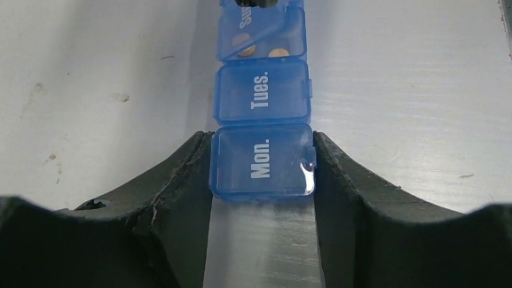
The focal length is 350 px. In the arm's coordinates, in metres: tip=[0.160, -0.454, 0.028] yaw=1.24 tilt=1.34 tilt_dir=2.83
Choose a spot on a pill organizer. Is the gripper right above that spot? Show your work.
Pill organizer: pixel (258, 161)
Going straight down, the gripper lands at: (264, 141)
Error right in the image ≈ -0.001 m
Error up in the image ≈ -0.013 m
Image right, in the arm's axes = (cos(yaw), sin(yaw)) = (cos(1.24), sin(1.24)) = (0.325, 0.946)
Image up, in the arm's axes = (-sin(yaw), cos(yaw)) = (-0.946, 0.325)
Move = error right × image right + error up × image up = -0.001 × (0.325, 0.946) + (-0.013) × (-0.946, 0.325) = (0.012, -0.005) m
Target = tip + move = (0.160, -0.454) + (0.012, -0.005) = (0.172, -0.459) m
Length of the move = √(0.012² + (-0.005)²) = 0.013 m
Lined up (within 0.02 m)? 0.013 < 0.02, so yes
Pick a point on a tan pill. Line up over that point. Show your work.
Tan pill: pixel (278, 51)
Going straight down, the gripper lands at: (264, 141)
Error right in the image ≈ 0.008 m
Error up in the image ≈ 0.033 m
Image right, in the arm's axes = (cos(yaw), sin(yaw)) = (cos(1.24), sin(1.24)) = (0.325, 0.946)
Image up, in the arm's axes = (-sin(yaw), cos(yaw)) = (-0.946, 0.325)
Move = error right × image right + error up × image up = 0.008 × (0.325, 0.946) + 0.033 × (-0.946, 0.325) = (-0.029, 0.018) m
Target = tip + move = (0.160, -0.454) + (-0.029, 0.018) = (0.131, -0.436) m
Length of the move = √((-0.029)² + 0.018²) = 0.034 m
Lined up before moving (within 0.02 m)? 0.034 ≥ 0.02, so no
